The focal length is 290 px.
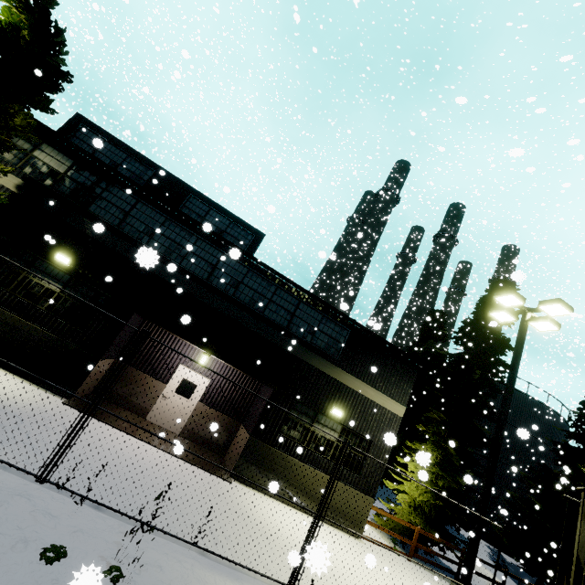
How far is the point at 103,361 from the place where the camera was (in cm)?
1067

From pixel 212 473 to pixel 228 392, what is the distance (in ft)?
11.4

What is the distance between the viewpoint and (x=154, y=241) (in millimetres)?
11594

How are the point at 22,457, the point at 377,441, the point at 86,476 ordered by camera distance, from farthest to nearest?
the point at 377,441 → the point at 86,476 → the point at 22,457

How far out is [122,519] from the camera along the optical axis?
5.46 m

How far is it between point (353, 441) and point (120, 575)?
10055mm

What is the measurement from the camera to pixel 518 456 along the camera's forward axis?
23938 millimetres

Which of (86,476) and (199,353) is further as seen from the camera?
(199,353)

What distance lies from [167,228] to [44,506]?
9.42 meters

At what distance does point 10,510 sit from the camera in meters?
4.36

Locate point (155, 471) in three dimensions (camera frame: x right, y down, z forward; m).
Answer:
(-3.78, 4.94, 8.09)

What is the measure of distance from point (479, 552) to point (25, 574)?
2533cm

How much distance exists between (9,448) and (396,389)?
13.0m

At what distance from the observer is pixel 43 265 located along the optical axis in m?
10.3

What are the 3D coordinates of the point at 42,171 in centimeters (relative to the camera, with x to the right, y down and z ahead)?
(-929, -450, 1088)

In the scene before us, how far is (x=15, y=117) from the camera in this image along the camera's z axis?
7.38 meters

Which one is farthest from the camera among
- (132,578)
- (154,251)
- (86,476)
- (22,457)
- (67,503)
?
(86,476)

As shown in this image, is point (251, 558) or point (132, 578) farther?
point (251, 558)

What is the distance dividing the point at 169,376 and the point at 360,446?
8717 millimetres

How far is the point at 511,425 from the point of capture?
81.1 feet

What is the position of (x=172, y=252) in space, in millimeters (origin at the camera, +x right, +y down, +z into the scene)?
(-4819, -1594, 11727)

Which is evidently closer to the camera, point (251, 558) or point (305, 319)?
point (251, 558)

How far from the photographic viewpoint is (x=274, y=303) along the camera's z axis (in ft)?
41.4
